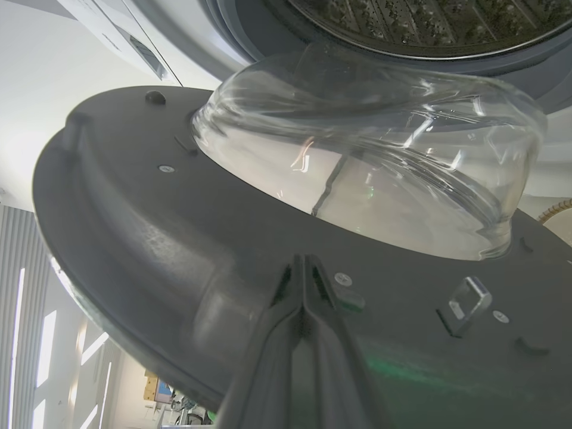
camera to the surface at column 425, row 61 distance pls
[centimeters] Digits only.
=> 35.7
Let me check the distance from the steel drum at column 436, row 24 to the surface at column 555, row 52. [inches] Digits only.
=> 5.7
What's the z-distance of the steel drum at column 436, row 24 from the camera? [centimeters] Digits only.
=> 34.7
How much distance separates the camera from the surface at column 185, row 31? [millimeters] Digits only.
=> 297
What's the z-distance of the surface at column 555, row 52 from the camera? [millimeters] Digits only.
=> 247
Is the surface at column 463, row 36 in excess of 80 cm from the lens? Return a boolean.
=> False
